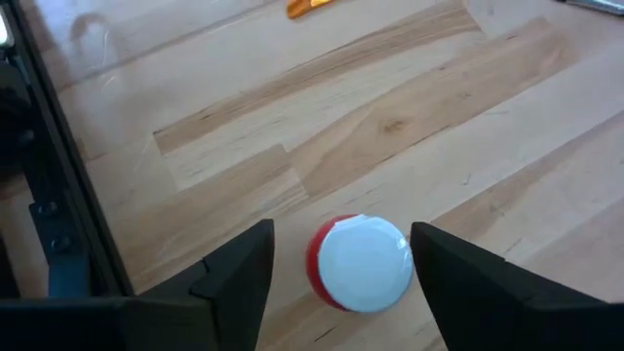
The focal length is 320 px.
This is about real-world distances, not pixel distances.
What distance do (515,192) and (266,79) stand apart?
186 mm

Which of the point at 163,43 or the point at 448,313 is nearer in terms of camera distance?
the point at 448,313

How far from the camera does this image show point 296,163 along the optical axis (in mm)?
211

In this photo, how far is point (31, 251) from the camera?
186mm

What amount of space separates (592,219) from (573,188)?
0.023m

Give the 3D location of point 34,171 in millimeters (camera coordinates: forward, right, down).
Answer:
(174, -156, -4)

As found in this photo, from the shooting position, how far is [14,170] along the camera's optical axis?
19.0 centimetres

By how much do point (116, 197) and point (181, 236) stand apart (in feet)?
0.165

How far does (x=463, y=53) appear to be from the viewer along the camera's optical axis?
230 mm

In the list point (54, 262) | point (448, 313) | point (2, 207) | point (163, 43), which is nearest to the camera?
point (448, 313)

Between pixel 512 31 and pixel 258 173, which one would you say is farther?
pixel 512 31

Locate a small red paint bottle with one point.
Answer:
(360,263)

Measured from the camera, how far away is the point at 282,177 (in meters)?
0.209

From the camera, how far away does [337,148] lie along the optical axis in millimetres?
214

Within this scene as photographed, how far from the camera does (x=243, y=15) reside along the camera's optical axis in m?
0.233

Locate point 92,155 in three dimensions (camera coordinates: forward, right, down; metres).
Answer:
(0.207, -0.148, -0.015)

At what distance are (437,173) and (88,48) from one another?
261mm

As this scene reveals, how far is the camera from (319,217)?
20.4 centimetres
